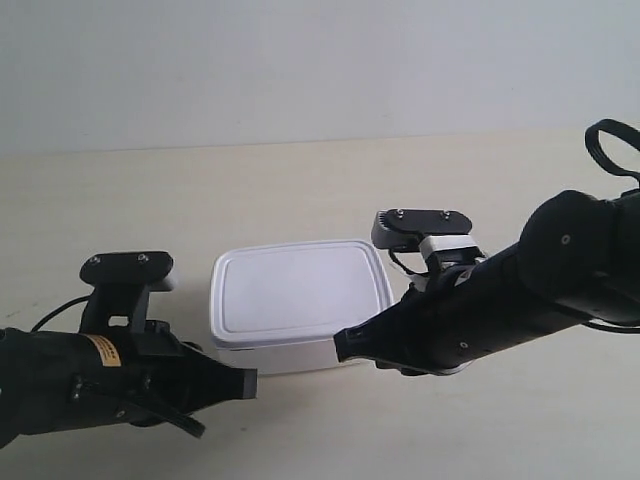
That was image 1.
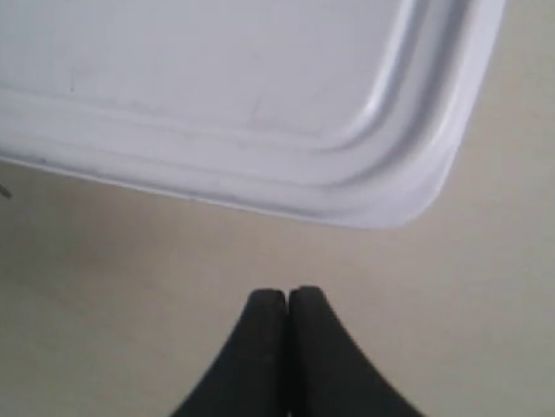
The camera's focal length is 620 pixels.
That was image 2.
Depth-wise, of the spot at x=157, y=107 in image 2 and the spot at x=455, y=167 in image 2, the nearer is the spot at x=157, y=107 in image 2.
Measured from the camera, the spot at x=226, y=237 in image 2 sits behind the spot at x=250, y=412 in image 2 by 11.4 cm.
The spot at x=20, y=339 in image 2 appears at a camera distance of 21.1 cm.
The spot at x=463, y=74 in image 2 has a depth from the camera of 11.3 cm.
